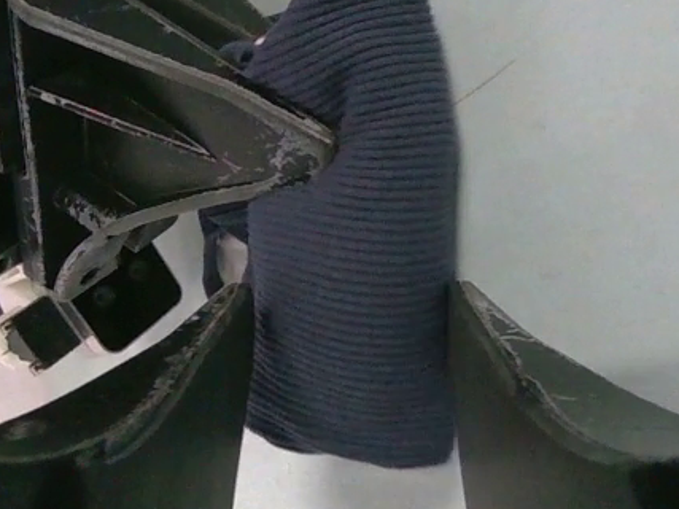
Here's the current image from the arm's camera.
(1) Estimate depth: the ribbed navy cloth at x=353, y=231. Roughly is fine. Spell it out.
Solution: Six inches.
